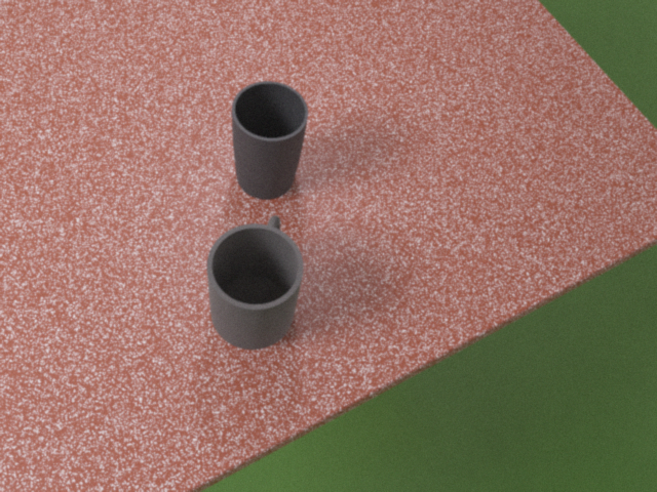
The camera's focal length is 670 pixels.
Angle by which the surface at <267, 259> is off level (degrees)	90°
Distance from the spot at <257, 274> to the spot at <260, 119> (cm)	17.1 centimeters
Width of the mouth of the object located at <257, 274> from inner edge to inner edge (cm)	7.7 centimeters
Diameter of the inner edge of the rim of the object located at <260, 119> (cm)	7.0 centimeters
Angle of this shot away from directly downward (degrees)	29°
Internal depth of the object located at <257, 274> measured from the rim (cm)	10.1 centimeters
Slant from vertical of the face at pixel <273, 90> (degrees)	0°
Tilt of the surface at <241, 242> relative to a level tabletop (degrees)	90°
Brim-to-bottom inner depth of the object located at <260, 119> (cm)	11.3 centimeters
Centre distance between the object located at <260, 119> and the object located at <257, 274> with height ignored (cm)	16.9 centimeters
